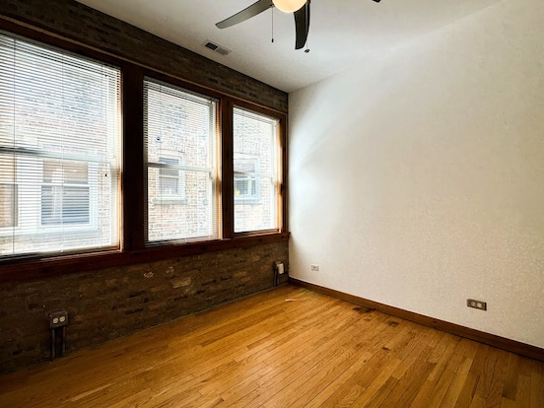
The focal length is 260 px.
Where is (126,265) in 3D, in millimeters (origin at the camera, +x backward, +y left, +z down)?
(-2580, 1471, 620)

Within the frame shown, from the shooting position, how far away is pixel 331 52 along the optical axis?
3.24 metres

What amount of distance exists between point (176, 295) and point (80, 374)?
1.08 meters

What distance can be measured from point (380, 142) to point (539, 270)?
1896mm

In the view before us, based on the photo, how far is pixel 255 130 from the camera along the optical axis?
4011 millimetres

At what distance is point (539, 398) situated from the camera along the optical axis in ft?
6.27

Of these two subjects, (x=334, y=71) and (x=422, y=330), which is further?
(x=334, y=71)

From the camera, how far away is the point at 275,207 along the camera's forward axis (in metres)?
4.36

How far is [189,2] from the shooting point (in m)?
2.35

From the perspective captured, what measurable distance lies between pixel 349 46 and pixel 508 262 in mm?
2770

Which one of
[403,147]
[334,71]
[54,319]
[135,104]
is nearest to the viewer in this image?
[54,319]

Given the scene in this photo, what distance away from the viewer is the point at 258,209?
13.3 feet

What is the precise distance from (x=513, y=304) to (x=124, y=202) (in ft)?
12.4

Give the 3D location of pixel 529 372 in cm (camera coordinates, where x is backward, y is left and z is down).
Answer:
(-221, -205, 135)

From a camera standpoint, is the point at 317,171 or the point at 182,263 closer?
the point at 182,263

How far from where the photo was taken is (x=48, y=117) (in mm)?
2194

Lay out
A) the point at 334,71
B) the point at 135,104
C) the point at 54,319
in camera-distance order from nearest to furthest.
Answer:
the point at 54,319, the point at 135,104, the point at 334,71

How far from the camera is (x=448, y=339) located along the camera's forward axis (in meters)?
2.70

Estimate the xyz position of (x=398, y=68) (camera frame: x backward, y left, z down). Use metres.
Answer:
(-3.17, -1.49, -1.61)

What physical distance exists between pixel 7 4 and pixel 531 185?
4.60 metres

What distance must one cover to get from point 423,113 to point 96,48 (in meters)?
3.43

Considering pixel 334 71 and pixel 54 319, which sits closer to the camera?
pixel 54 319

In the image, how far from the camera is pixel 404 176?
313 cm
